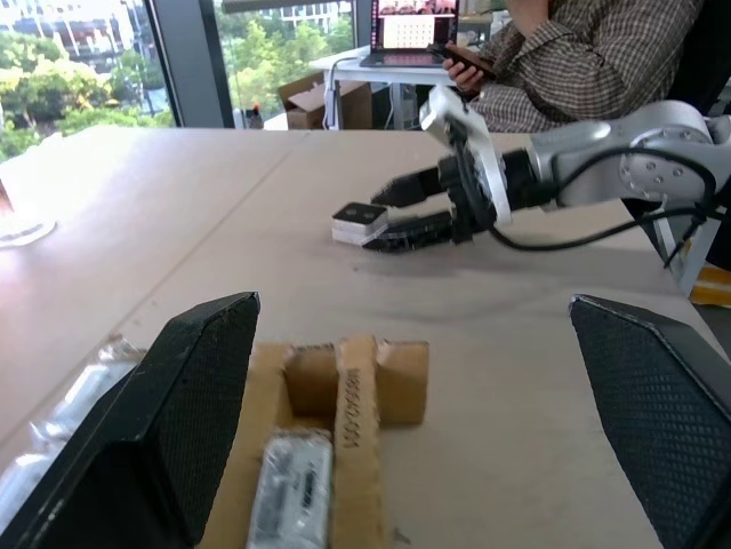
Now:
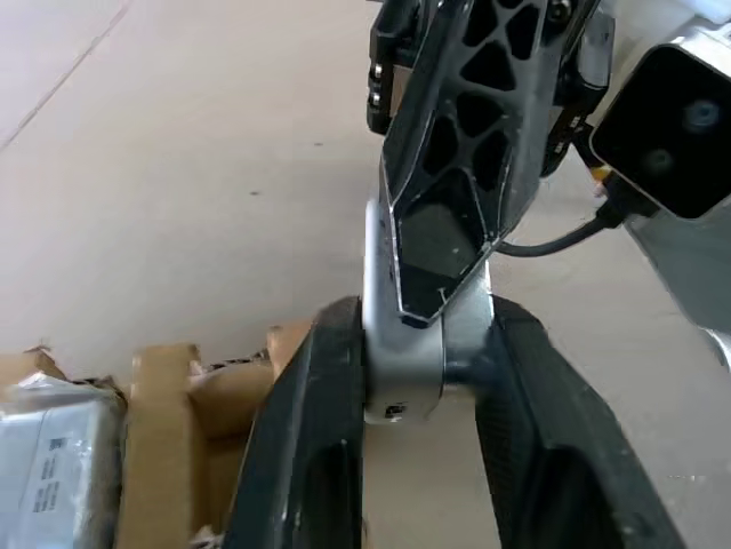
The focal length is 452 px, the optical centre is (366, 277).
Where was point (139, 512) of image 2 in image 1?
[250, 432]
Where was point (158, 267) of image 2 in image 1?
[286, 318]
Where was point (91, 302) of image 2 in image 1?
hidden
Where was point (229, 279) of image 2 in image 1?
[332, 327]
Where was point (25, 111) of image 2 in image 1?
[219, 224]
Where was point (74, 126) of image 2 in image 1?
[247, 232]
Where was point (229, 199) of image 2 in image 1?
[340, 276]
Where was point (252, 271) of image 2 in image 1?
[349, 323]
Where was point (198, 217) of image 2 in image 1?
[317, 288]
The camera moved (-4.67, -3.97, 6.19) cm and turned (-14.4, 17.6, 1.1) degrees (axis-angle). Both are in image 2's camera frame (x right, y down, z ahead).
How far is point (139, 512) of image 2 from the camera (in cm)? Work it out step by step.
Match in image 1: (250, 432)
Lens distortion: small
With the camera's turn undone = (250, 432) rotated by (14.4, -17.6, -1.1) degrees = (98, 328)
Disparity in y = 328 − 512 = -184 px
Pixels from centre = 328 − 277 = 51 px
Depth = (focal length × move down − pixels from centre × move ahead) / disparity = (452 × (-3.97) − 51 × 6.19) / (-184) = (-1794.44 − 315.69) / (-184) = -2110.13 / (-184) = 11.5 cm
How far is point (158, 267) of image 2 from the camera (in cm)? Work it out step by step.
Match in image 1: (286, 318)
Lens distortion: small
With the camera's turn undone = (286, 318) rotated by (14.4, -17.6, -1.1) degrees = (127, 204)
Disparity in y = 204 − 267 = -63 px
Pixels from centre = 204 − 277 = -73 px
Depth = (focal length × move down − pixels from centre × move ahead) / disparity = (452 × (-3.97) − (-73) × 6.19) / (-63) = (-1794.44 − (-451.87)) / (-63) = -1342.57 / (-63) = 21.3 cm
